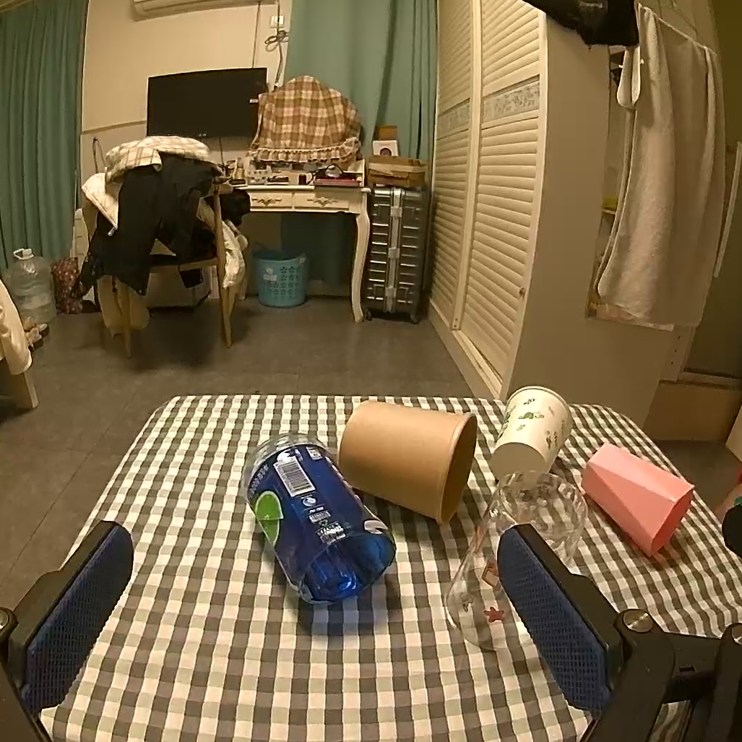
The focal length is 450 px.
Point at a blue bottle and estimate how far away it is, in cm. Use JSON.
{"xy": [332, 549], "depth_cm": 23.4}
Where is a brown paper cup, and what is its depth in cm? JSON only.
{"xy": [412, 458], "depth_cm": 29.6}
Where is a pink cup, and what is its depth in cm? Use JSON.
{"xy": [641, 497], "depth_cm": 27.2}
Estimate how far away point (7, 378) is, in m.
1.342
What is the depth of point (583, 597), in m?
0.072
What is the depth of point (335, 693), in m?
0.203
